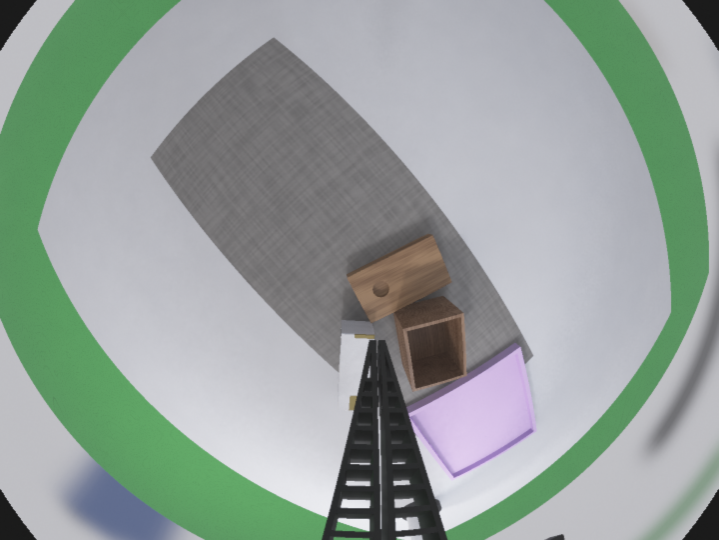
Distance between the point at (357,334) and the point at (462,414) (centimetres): 23.6
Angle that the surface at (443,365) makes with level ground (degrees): 90
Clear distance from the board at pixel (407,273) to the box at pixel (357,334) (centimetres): 0.4
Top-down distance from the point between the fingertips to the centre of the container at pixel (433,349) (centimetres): 10.3
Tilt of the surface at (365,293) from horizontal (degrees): 0
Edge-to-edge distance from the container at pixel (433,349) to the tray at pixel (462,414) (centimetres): 5.3
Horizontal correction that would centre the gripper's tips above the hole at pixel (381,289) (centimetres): 2.4
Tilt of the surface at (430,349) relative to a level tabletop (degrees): 1
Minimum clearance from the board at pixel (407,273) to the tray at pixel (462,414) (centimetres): 14.4
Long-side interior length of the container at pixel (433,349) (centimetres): 7.2
